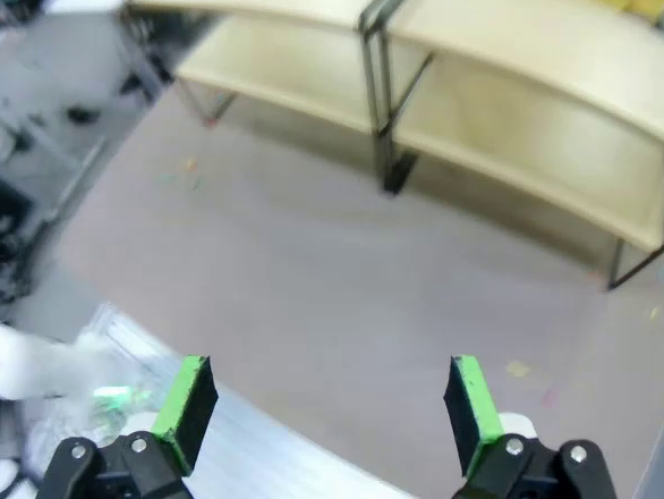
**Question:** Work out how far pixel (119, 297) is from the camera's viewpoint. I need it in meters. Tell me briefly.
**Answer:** Seen from the camera, pixel (119, 297) lies at a depth of 0.692 m.

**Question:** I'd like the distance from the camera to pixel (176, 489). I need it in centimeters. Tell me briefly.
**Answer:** Along the camera's viewing axis, pixel (176, 489) is 7.2 cm out.

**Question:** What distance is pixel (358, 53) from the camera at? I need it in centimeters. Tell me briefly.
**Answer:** The z-distance from the camera to pixel (358, 53) is 60.6 cm.

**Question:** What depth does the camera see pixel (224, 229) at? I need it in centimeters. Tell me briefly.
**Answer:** In camera coordinates, pixel (224, 229) has a depth of 70.3 cm.

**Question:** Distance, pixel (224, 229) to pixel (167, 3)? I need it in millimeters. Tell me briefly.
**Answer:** The estimated distance from pixel (167, 3) to pixel (224, 229) is 392 mm.

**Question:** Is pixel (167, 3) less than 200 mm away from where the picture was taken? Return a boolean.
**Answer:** False

